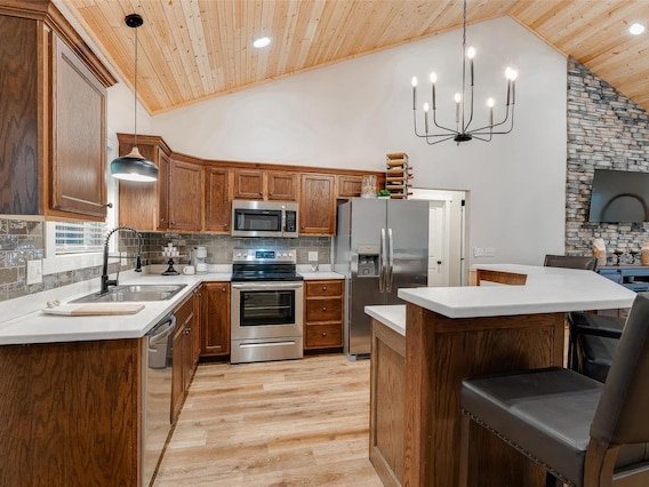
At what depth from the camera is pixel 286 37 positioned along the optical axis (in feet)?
11.6

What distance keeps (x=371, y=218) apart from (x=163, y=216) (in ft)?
7.17

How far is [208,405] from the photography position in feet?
9.36

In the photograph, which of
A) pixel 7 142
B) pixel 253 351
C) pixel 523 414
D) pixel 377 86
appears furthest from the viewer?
pixel 377 86

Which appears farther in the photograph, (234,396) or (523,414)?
(234,396)

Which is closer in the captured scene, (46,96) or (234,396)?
(46,96)

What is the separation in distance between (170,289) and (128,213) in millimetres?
1035

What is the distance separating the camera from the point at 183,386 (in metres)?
2.74

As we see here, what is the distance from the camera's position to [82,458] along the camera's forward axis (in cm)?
151

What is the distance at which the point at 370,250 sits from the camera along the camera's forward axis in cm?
395

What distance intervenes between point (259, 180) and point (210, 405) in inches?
95.8

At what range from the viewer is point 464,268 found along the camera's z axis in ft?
16.6

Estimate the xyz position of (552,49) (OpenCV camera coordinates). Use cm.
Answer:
(354, -300, 529)

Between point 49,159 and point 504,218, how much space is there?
5286 mm

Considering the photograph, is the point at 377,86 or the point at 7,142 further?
the point at 377,86

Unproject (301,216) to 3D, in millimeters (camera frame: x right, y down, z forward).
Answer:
(-277, -327, 4271)

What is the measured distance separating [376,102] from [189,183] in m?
2.65

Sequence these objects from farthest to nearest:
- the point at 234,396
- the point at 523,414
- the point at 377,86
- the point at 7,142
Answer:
the point at 377,86 → the point at 234,396 → the point at 7,142 → the point at 523,414

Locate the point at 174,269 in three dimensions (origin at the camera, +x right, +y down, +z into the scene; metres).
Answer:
(-1.70, 0.29, 4.06)

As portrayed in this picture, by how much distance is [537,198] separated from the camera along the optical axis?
523cm

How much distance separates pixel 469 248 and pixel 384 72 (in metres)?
2.74

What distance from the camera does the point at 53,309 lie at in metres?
1.86

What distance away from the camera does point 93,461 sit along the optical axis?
1526mm
